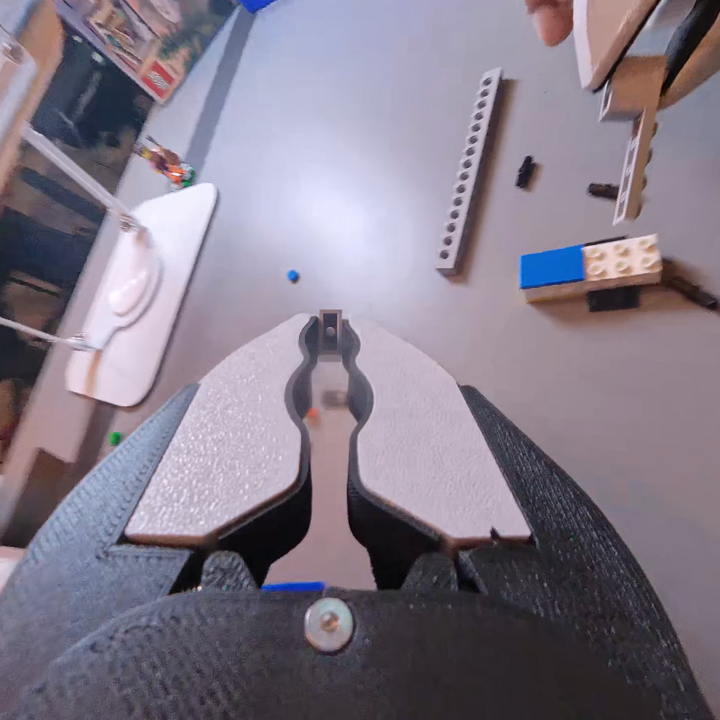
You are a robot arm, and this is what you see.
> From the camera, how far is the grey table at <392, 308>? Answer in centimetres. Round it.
roughly 23 cm
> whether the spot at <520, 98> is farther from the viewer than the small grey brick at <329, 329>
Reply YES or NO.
YES
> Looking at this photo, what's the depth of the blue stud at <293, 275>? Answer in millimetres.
roughly 277 mm
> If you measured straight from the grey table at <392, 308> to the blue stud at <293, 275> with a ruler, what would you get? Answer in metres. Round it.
roughly 0.08 m
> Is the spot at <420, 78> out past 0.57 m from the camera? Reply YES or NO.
NO
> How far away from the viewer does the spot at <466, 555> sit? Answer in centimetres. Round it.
roughly 6 cm
